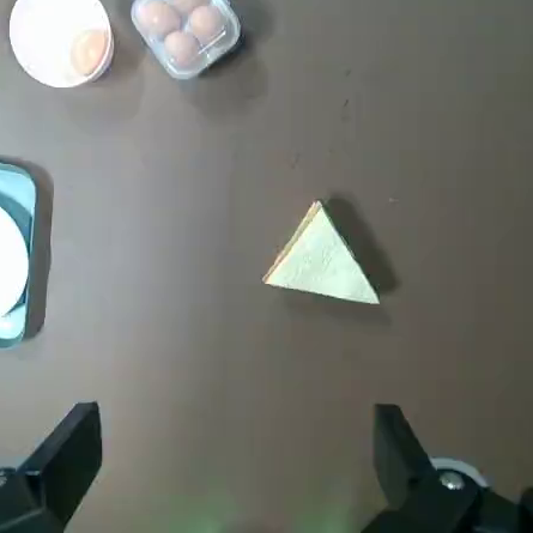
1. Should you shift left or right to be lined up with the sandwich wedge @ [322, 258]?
My answer: right.
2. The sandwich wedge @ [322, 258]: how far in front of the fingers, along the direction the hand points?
41.2 centimeters or so.
